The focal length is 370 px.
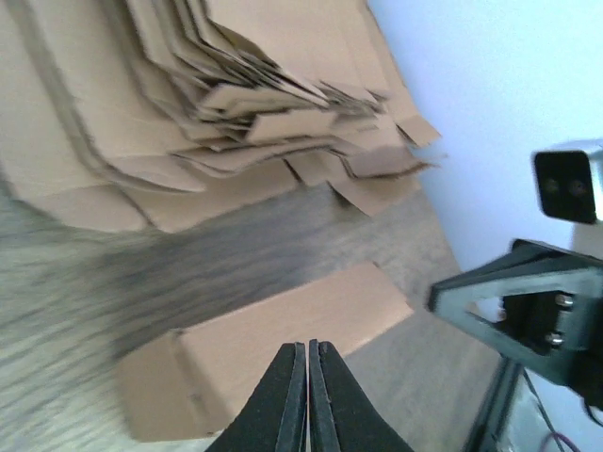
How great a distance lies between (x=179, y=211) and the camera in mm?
284

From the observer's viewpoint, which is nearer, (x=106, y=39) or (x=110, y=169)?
(x=110, y=169)

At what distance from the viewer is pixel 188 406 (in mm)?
170

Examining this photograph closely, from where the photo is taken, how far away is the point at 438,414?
0.45 m

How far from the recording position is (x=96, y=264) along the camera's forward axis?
9.57 inches

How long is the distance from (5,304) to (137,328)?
2.90 inches

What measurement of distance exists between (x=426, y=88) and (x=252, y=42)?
44.1 centimetres

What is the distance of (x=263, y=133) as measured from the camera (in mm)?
326

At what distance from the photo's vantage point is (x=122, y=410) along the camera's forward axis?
0.23 m

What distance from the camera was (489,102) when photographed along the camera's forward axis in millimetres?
585

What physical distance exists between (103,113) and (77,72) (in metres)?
0.03

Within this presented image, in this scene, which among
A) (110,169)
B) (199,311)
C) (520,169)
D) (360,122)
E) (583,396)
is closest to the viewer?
(583,396)

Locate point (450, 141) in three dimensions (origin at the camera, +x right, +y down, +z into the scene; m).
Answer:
(0.252, -0.151, 0.635)

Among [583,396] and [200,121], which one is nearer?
[583,396]

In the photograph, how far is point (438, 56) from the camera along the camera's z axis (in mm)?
612

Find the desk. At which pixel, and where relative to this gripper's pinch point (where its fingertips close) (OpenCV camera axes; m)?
[66,283], offset (-0.149, -0.001, 0.132)

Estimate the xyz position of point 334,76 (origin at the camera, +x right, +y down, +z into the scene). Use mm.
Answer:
(37, -192, 464)

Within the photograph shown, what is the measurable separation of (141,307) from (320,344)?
8.01 inches
